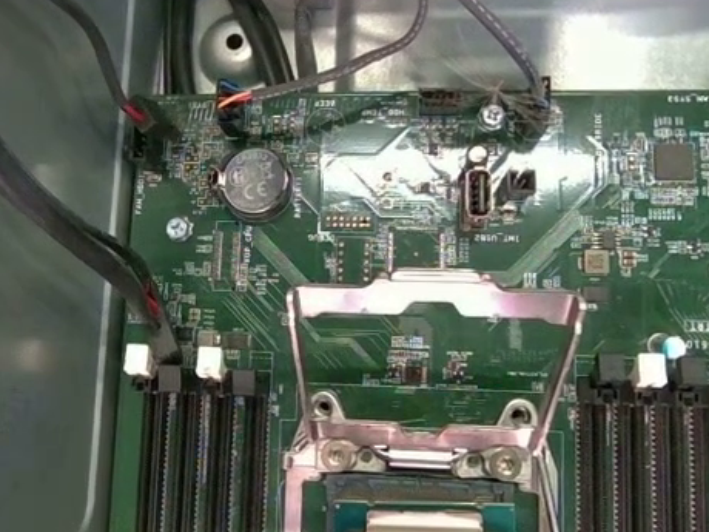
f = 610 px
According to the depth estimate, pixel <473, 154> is 17.7 cm from the camera.
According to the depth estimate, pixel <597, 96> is 18.6 cm from the camera.
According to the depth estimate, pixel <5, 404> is 13.3 cm from the camera.
